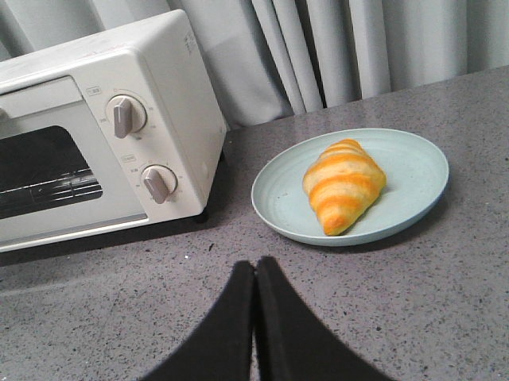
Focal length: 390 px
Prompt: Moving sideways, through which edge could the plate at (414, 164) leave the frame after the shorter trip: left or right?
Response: right

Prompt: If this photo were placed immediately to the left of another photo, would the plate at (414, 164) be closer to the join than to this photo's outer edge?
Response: yes

